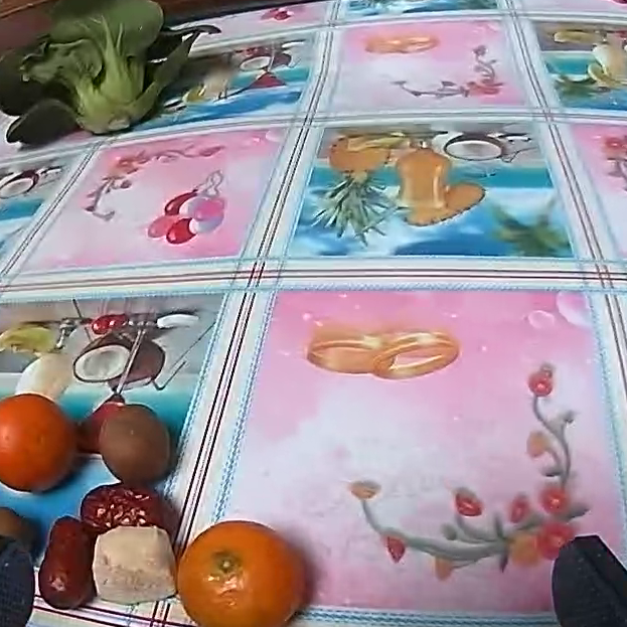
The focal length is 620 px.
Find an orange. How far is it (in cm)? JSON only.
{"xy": [242, 581], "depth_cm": 14.7}
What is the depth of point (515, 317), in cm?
22.1
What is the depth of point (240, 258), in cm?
27.1
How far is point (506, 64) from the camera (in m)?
0.37
